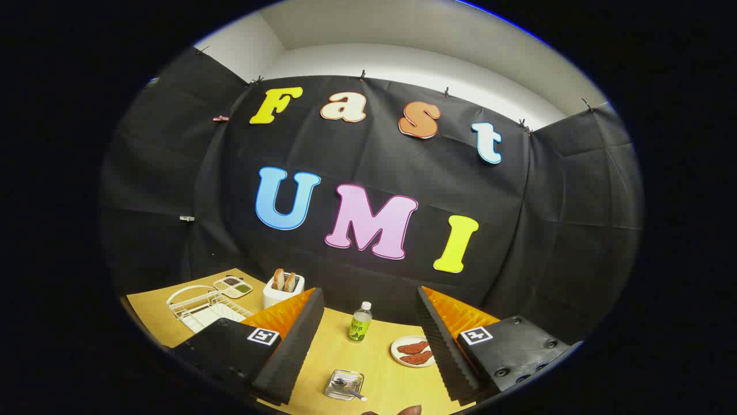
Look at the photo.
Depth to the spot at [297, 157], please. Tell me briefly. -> About 77.9 cm from the camera.
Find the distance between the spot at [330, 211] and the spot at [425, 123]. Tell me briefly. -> approx 65.1 cm
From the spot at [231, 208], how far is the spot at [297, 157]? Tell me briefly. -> Somewhere around 48.2 cm.
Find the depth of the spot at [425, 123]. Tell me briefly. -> Roughly 77.7 cm.
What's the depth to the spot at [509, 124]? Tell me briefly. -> 76.7 cm.
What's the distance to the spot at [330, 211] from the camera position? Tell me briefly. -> Maybe 78.0 cm.
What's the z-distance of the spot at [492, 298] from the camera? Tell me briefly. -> Roughly 77.4 cm from the viewpoint.
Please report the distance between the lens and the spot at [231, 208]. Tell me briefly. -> 79.2 cm or so.
